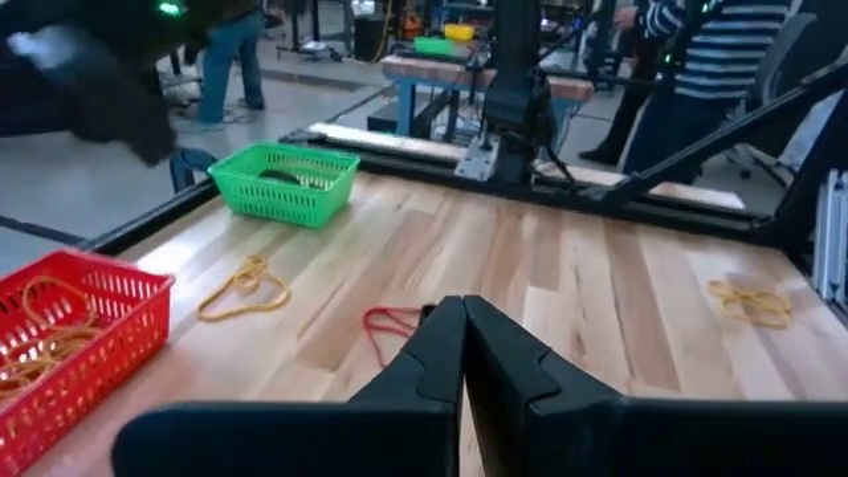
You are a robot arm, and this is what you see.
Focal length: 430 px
### I'm about to grab the green basket at pixel (272, 199). How wide is it in cm? Leave out the unit.
16.6

### Estimate how far from the lens the red basket at pixel (127, 293) is. Use cm. Leave out the unit.
33.7

### Distance of the green basket at pixel (272, 199) from the lens in cm? Leave out the unit.
49.9

